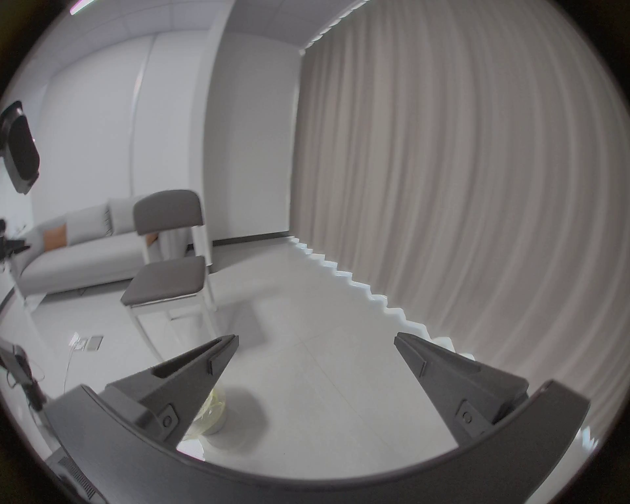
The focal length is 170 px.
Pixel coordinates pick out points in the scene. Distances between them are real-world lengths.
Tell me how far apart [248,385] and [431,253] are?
47.18 inches

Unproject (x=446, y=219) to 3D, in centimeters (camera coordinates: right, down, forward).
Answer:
(71.0, -17.8, 76.6)

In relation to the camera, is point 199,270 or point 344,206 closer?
point 199,270

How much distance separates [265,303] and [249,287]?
0.262 m

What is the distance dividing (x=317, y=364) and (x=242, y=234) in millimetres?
1948

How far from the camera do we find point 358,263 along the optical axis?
4.714 ft

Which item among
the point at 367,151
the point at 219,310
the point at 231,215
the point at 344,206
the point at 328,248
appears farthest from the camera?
the point at 231,215

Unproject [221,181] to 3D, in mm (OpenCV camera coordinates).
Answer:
(-1140, -865, 1839)

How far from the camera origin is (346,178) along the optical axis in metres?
1.475

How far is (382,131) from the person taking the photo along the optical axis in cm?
100.6

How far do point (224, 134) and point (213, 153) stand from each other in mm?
269

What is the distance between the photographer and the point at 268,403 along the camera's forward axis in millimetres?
572

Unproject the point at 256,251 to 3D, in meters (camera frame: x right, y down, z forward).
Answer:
(-0.722, -0.013, 2.038)

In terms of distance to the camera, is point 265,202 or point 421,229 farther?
point 265,202

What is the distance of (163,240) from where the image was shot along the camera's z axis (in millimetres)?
1103

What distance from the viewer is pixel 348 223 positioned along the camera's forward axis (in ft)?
4.837

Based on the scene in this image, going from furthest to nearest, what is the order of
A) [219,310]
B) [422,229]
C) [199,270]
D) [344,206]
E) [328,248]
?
1. [328,248]
2. [344,206]
3. [219,310]
4. [422,229]
5. [199,270]

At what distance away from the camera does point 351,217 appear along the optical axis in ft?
4.747

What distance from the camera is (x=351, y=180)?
1.335 metres

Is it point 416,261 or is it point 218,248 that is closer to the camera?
point 416,261

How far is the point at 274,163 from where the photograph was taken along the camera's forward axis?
2.104m

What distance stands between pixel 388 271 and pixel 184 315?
1520mm

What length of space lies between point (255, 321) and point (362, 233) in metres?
1.025
